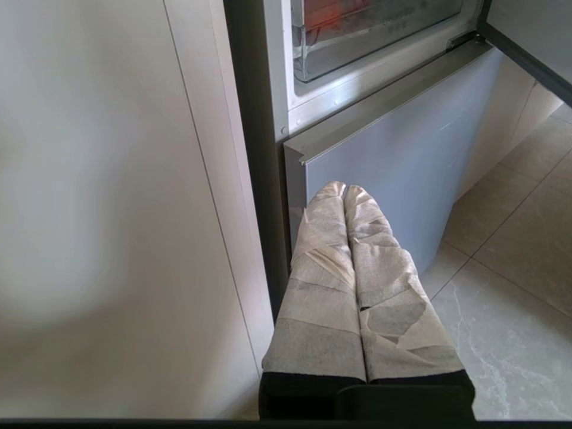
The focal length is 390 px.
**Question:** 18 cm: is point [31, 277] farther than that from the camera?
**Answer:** yes

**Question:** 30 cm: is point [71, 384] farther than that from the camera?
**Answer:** yes

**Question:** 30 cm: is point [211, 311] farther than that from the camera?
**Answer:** yes

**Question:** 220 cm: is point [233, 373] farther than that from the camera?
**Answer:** no

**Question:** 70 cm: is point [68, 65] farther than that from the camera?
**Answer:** no

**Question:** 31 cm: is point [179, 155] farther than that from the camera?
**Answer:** yes

